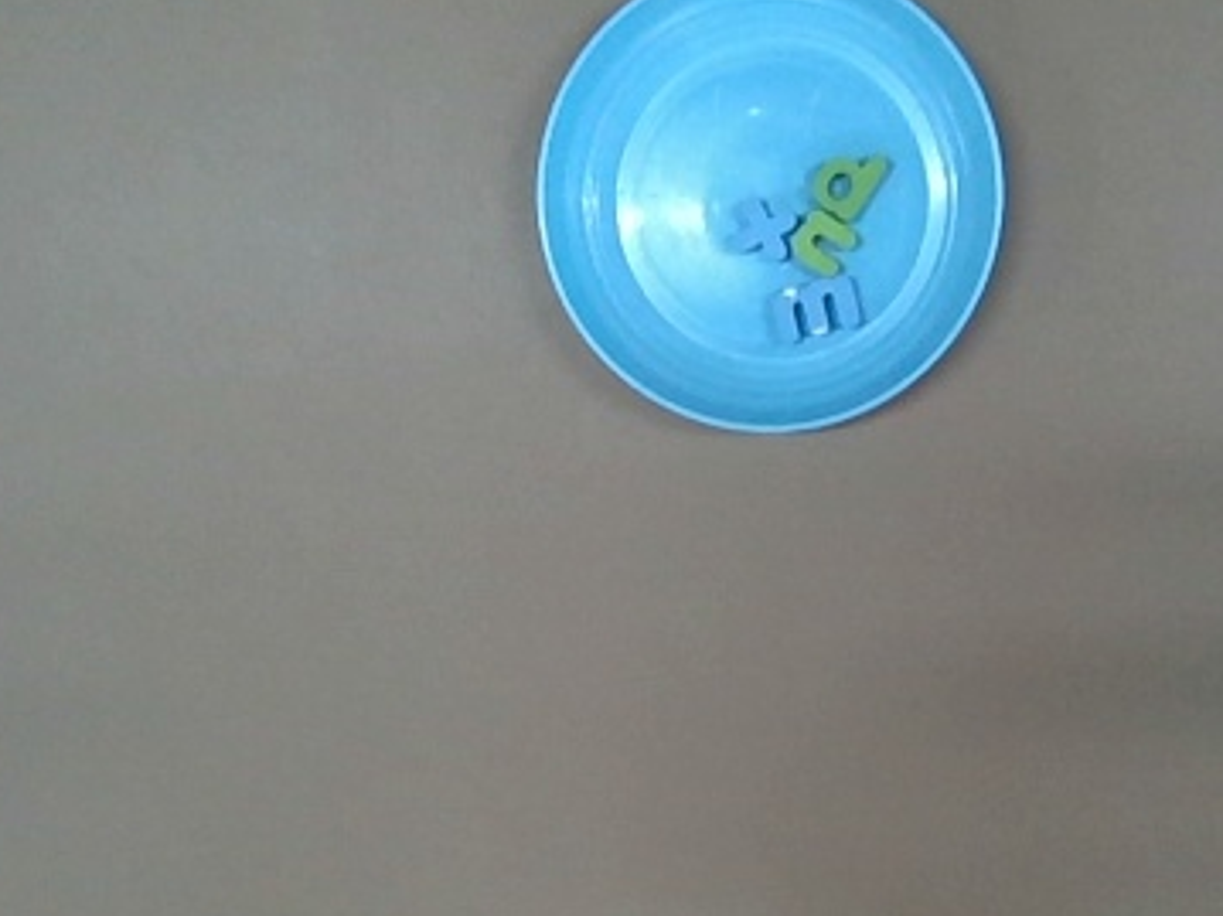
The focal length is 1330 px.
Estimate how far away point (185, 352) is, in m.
0.603
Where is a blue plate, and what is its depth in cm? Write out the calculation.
Location: (771, 158)
Edge pixels: (539, 194), (1003, 194)
Apparent size = 1003 - 539 = 464 px
Physical size ≈ 19.9 cm
Distance from the camera = focal length * physical size / apparent size = 1330 * 19.9 / 464 = 57.0 cm
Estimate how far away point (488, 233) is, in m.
0.591
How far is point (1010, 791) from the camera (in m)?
0.634
